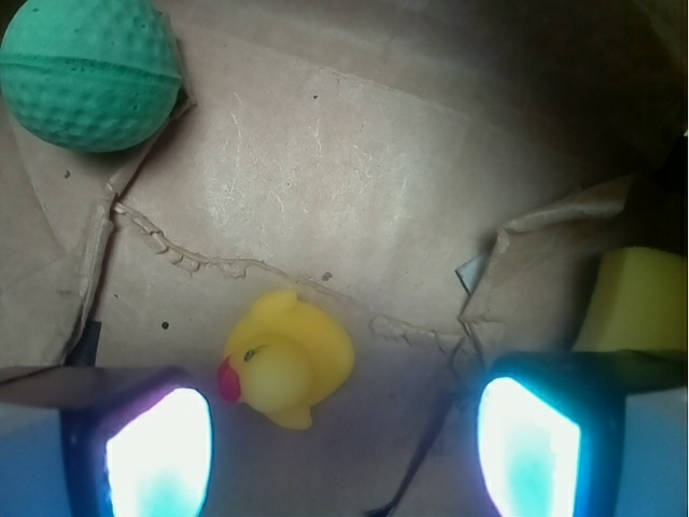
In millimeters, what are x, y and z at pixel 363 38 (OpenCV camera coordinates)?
(11, -67, 103)

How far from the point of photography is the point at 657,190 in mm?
103

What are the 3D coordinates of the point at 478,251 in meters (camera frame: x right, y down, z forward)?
(0.045, -0.004, 0.106)

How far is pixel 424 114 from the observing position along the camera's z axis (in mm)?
105

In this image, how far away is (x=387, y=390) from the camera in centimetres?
10.4

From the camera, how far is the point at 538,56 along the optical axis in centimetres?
10.4

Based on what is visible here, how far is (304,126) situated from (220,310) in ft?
0.196

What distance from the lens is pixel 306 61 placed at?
103 millimetres

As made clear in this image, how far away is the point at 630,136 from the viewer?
0.105m

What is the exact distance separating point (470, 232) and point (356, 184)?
0.037 meters

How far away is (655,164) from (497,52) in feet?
0.207

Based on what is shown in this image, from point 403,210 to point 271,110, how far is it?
4.9cm

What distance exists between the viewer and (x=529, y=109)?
4.15 inches

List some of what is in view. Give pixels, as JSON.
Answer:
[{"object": "yellow duck", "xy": [286, 361]}, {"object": "yellow sponge", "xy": [635, 302]}]

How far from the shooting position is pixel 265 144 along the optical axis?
0.104 m
